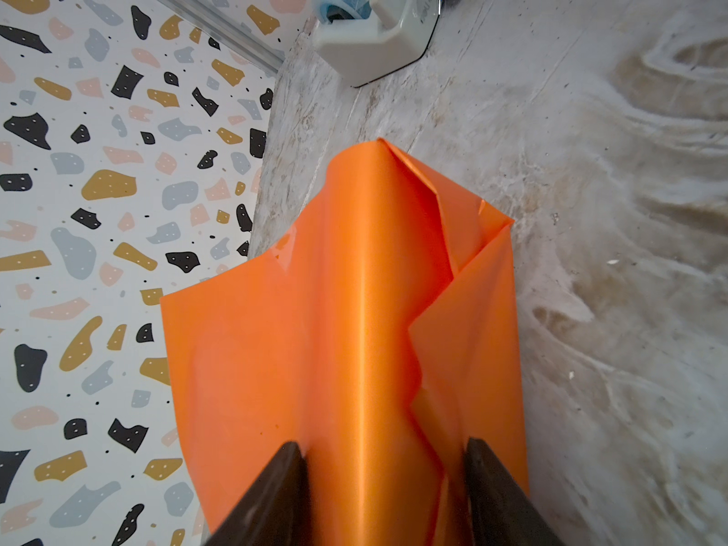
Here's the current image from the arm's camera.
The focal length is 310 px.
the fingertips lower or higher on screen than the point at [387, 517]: higher
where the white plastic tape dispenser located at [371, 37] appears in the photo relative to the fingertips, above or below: above
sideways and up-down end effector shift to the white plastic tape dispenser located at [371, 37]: left by 1.3 cm, up by 13.9 cm
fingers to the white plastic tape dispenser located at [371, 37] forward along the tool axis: 21.7 cm
